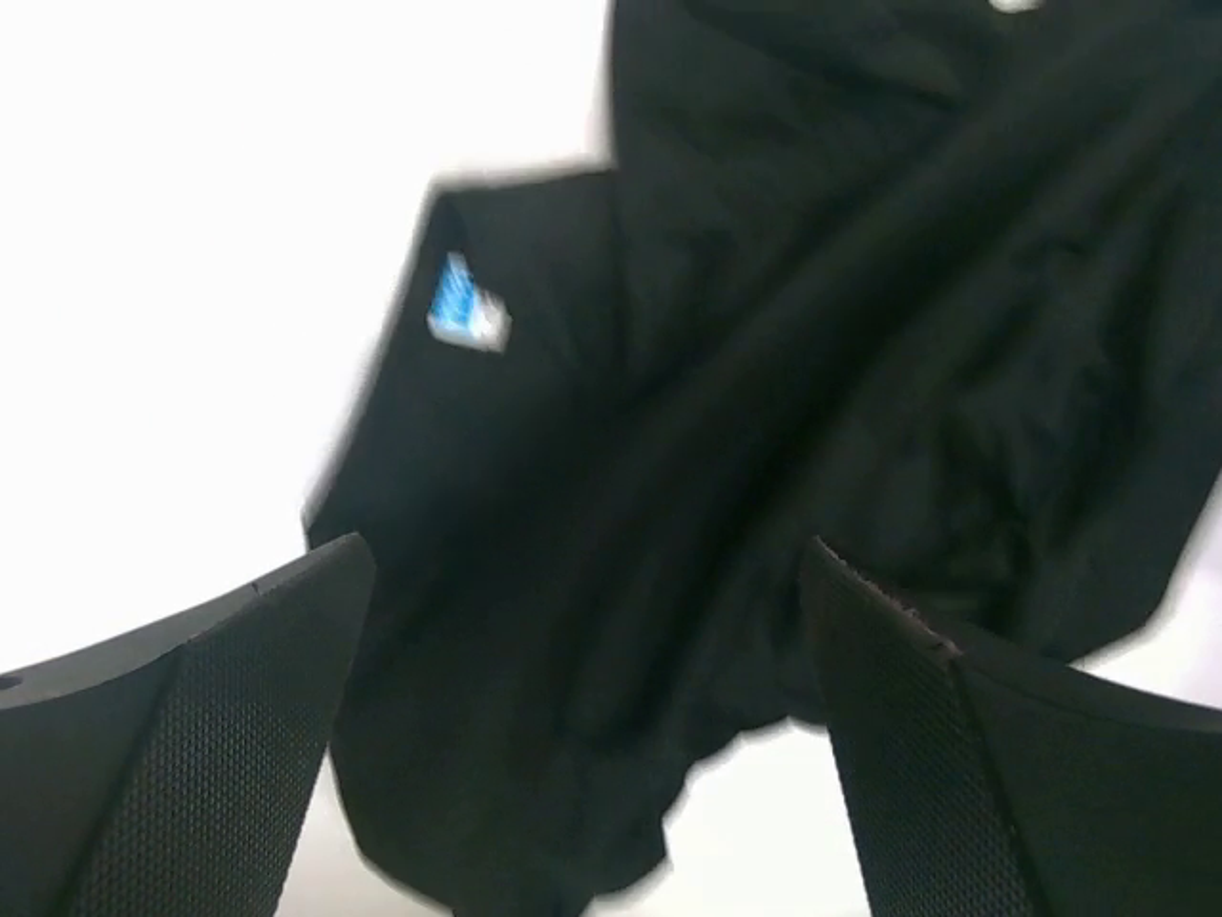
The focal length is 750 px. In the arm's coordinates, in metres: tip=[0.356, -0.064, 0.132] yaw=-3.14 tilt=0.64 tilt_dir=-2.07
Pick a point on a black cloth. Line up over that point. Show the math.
Black cloth: at (881, 295)
Going straight down, the gripper lands at: (478, 409)
Gap right in the picture ≈ 0.150 m
Gap up in the picture ≈ 0.035 m
Picture right, in the arm's axes = (cos(yaw), sin(yaw)) = (cos(-3.14), sin(-3.14)) = (-1.000, -0.002)
Picture up, in the arm's axes = (-sin(yaw), cos(yaw)) = (0.002, -1.000)
Move = gap right * picture right + gap up * picture up = 0.150 * (-1.000, -0.002) + 0.035 * (0.002, -1.000) = (-0.150, -0.035) m
Goal = tip + move = (0.356, -0.064) + (-0.150, -0.035) = (0.206, -0.099) m
Distance to move = sqrt((-0.150)^2 + (-0.035)^2) = 0.154 m
Lined up already (within 0.02 m)? 0.154 >= 0.02, so no
